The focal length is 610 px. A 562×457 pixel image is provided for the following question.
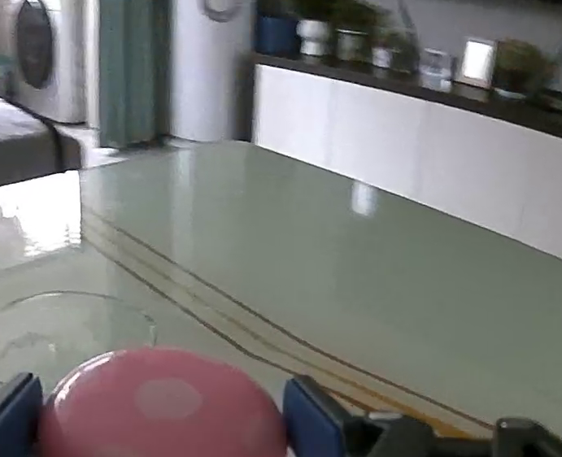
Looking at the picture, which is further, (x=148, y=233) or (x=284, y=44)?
(x=284, y=44)

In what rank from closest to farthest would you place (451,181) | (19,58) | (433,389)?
(433,389)
(451,181)
(19,58)

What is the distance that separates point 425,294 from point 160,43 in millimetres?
2174

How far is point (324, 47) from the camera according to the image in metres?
2.254

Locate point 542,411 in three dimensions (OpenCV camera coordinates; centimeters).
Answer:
(17.0, 11.1, 34.5)

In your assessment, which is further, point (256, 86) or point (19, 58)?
point (19, 58)

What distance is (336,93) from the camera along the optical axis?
2026 mm

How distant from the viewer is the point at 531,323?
1.438ft

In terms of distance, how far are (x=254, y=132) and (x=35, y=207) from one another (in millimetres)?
1860

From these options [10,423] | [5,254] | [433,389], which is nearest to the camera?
[10,423]

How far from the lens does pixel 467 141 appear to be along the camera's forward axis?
1.710m

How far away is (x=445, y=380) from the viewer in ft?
1.203

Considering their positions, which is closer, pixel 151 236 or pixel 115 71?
pixel 151 236

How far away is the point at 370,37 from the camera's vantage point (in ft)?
7.140

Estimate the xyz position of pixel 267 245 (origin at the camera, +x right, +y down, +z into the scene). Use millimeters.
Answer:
(-12, 14, 524)

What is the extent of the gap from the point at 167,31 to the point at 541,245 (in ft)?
5.477

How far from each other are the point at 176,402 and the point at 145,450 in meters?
0.012

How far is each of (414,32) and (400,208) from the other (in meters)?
1.650

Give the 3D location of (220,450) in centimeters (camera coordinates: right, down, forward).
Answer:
(-1.1, 4.3, 11.2)

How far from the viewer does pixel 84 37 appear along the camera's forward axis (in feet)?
8.296

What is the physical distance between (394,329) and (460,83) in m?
1.740

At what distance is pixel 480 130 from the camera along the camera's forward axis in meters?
1.672

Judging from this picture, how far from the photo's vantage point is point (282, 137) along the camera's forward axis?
7.398ft
